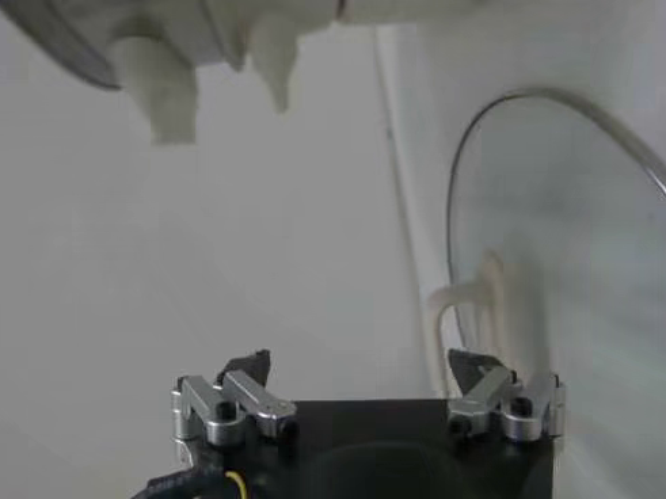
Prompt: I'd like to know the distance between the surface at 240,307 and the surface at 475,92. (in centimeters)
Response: Somewhere around 38.4 cm.

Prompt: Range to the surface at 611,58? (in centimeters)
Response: Around 17.0 cm.

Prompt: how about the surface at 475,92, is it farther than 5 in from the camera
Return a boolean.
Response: True

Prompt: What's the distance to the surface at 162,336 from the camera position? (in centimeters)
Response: Somewhere near 55.9 cm.

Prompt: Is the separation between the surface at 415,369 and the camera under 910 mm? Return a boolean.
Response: True

